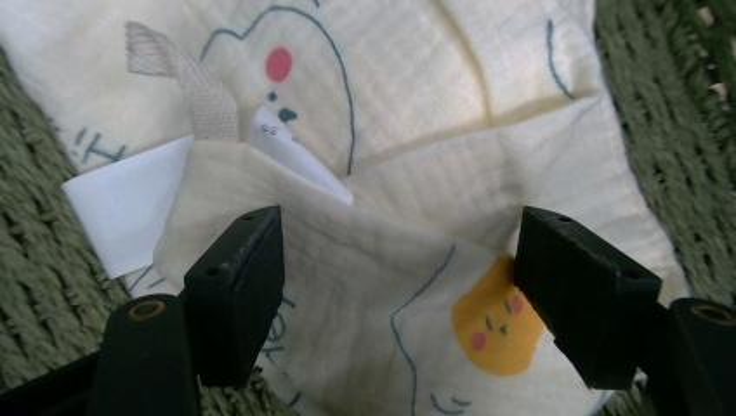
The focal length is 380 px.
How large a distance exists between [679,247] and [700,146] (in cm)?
3.6

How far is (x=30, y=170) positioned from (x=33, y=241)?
24 millimetres

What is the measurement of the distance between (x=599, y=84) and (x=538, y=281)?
7.3 cm

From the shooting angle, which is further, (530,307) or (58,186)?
(58,186)

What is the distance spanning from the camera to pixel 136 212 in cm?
12.2

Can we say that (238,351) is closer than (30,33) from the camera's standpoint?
Yes

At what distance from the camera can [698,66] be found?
0.416ft

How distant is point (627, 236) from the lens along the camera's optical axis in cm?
12.8

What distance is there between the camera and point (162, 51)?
0.115 metres

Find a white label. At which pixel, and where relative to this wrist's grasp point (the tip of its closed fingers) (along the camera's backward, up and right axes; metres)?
[131,203], offset (-0.009, 0.009, -0.087)

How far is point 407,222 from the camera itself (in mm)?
98

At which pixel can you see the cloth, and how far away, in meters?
(391, 293), 0.098 meters

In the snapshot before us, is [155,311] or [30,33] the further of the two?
[30,33]

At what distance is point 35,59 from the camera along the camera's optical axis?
11.1 cm

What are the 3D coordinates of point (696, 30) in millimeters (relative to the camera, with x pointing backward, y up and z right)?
(-124, 59, 108)

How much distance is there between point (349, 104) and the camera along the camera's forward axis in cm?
11.7

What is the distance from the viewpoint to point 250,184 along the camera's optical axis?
3.90 inches

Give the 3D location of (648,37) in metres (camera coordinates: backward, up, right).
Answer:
(-0.129, 0.059, 0.097)
